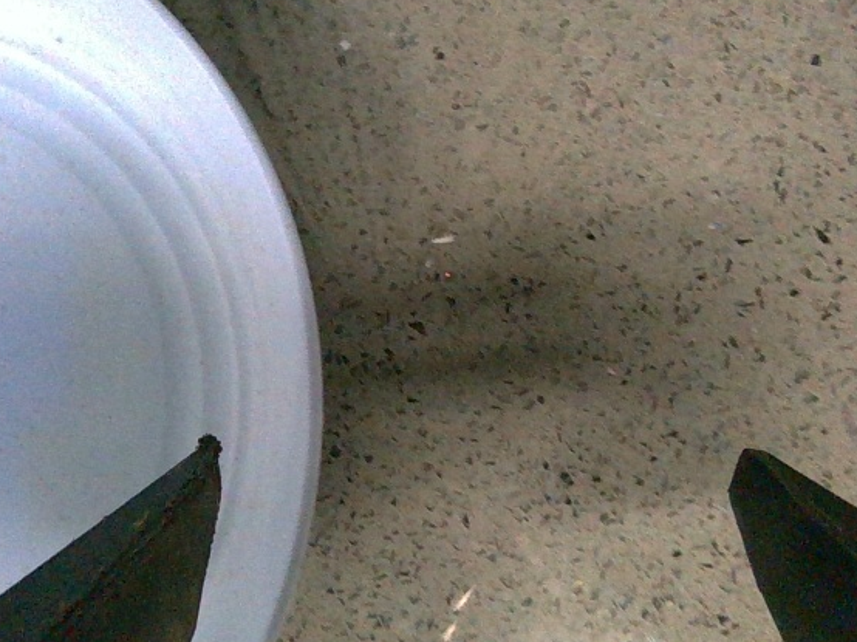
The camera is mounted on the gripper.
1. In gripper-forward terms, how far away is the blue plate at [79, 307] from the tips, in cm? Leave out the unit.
4.2
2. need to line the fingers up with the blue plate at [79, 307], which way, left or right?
left
